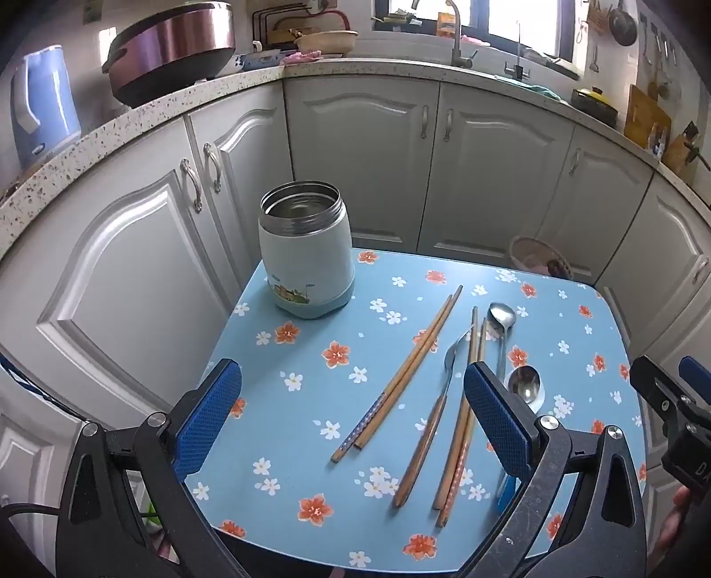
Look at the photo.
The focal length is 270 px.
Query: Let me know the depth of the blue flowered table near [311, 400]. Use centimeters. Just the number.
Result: 25.2
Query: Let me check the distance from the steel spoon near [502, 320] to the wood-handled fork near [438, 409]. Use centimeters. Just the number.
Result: 14.7
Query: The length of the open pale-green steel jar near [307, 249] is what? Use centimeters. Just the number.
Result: 15.5
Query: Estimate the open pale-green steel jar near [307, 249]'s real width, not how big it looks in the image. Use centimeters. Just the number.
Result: 9.4
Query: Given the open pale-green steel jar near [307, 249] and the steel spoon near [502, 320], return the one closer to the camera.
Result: open pale-green steel jar
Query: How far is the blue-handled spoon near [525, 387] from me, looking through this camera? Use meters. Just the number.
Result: 0.229
